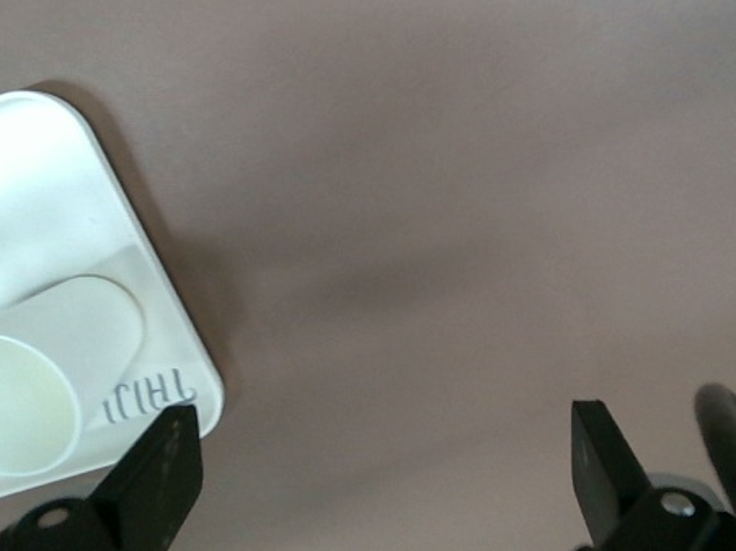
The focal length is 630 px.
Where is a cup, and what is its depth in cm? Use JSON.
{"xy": [10, 406], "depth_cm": 31.4}
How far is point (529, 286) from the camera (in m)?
0.34
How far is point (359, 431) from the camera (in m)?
0.37
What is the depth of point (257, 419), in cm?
37.5
